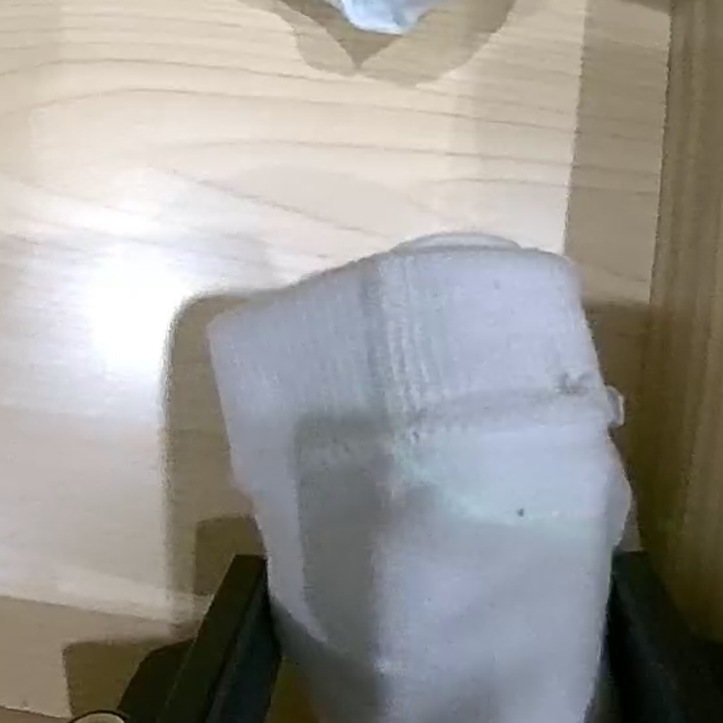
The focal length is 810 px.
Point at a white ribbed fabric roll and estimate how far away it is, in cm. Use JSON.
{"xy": [421, 412], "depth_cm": 8.0}
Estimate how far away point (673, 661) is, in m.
0.080
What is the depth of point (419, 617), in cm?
8.1
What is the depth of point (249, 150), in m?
0.118
